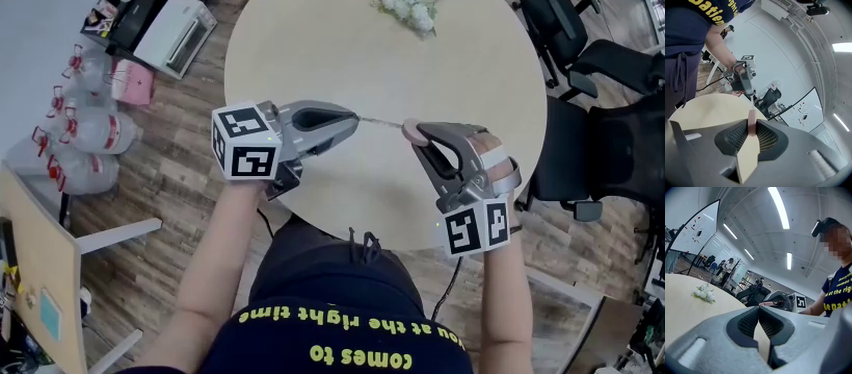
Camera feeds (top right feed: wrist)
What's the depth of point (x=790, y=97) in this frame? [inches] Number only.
88.7
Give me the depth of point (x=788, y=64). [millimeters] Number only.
1709
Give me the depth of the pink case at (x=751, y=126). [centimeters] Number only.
9.0
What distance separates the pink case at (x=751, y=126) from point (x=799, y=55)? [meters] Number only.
2.589
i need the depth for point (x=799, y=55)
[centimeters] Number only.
154.7
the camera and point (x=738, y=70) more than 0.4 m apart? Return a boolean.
false
